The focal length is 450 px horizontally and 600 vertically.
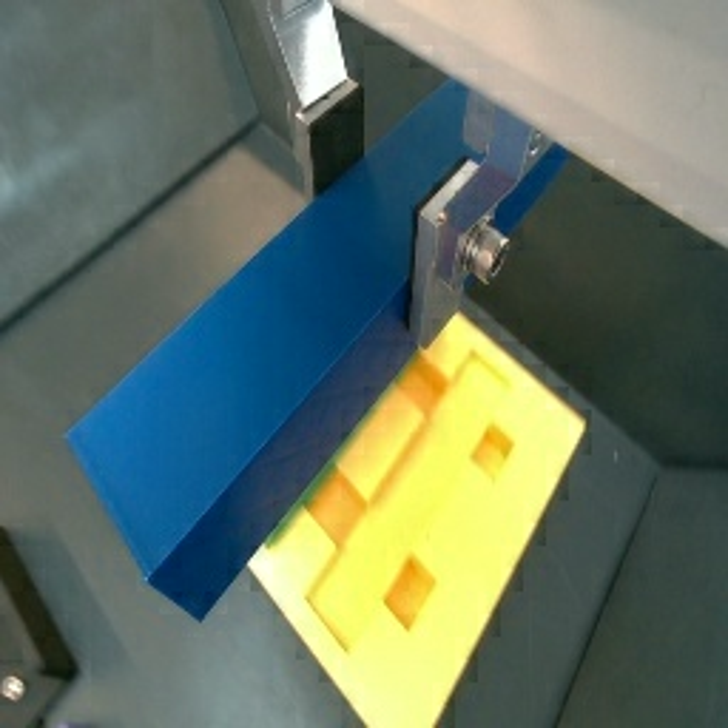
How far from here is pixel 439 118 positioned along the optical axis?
6.86 inches

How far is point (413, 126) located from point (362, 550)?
22.5cm

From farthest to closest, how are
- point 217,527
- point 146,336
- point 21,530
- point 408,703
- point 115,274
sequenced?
point 115,274 > point 146,336 > point 21,530 > point 408,703 > point 217,527

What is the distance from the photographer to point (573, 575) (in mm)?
351

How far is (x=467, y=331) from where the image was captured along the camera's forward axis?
1.253 feet

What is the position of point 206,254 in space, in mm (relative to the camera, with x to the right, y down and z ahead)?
(-164, -90, 484)

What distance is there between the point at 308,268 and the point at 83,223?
1.457 feet

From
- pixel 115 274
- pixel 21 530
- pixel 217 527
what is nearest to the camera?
pixel 217 527

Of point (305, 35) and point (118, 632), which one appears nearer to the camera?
point (305, 35)

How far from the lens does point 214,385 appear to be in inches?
4.62

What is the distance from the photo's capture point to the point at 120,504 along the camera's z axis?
0.104 m

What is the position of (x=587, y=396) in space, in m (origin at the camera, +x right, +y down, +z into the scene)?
(0.216, 0.023, 0.412)

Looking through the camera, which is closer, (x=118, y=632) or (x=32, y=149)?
(x=118, y=632)

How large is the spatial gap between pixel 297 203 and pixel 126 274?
195 millimetres

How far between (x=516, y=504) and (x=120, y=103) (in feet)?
1.660

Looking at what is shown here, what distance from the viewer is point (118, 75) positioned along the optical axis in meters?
0.485

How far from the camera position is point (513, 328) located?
44.3cm

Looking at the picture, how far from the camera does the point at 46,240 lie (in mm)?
455

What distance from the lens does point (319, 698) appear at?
1.040ft

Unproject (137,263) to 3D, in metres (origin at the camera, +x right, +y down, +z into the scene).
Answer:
(-0.236, -0.082, 0.478)

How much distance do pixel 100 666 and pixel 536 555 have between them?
1.112ft

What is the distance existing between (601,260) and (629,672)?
0.220 m

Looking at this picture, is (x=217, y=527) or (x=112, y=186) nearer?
(x=217, y=527)
